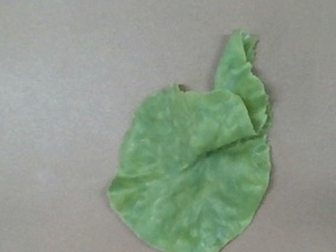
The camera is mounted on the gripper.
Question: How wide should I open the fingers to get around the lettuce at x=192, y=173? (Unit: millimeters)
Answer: Approximately 100 millimetres.

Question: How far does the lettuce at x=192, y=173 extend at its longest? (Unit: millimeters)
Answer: I'd say 155 millimetres.

